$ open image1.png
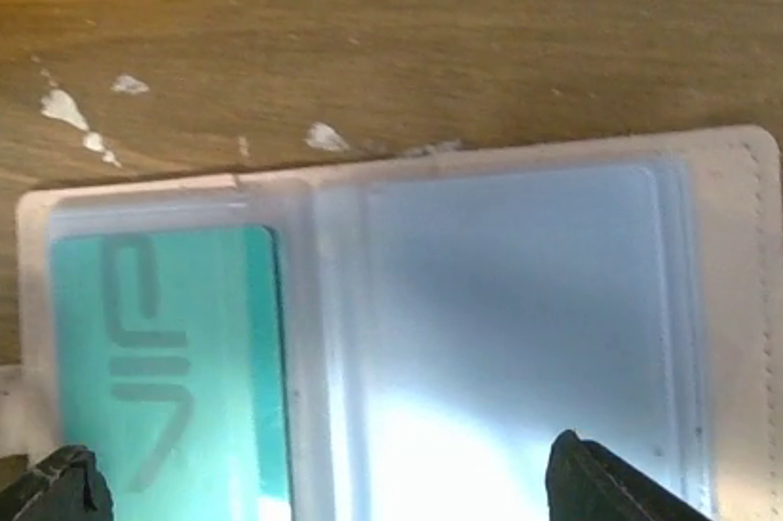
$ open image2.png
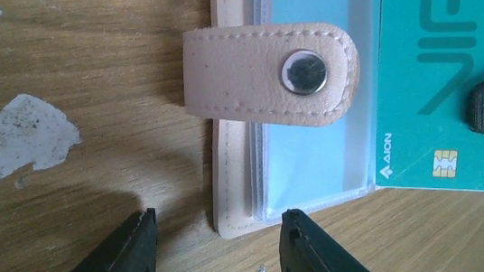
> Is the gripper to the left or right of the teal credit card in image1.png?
right
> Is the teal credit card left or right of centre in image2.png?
right
